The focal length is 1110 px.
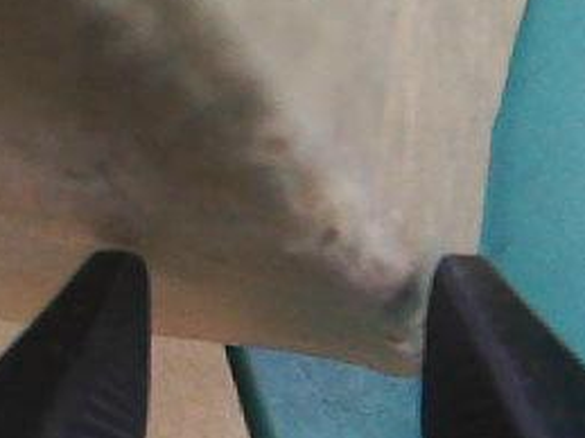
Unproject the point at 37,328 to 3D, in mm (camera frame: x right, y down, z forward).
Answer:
(-22, 9, 101)

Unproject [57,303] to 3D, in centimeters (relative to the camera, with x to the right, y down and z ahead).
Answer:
(-2.2, 0.8, 10.6)

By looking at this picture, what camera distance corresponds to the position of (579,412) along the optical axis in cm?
9.1

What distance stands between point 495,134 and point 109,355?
0.399 ft

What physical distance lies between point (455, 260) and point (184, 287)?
0.043 metres

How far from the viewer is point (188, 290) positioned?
148 millimetres

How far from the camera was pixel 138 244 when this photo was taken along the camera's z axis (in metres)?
0.132

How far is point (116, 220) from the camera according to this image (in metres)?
0.124

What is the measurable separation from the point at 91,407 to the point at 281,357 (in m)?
0.122

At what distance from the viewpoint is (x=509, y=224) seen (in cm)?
20.5

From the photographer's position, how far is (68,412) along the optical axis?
0.292 feet

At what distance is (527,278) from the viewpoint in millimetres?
204

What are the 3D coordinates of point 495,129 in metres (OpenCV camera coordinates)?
(0.037, -0.016, 0.206)

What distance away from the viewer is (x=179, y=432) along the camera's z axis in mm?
220

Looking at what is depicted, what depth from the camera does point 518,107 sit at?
0.207 meters
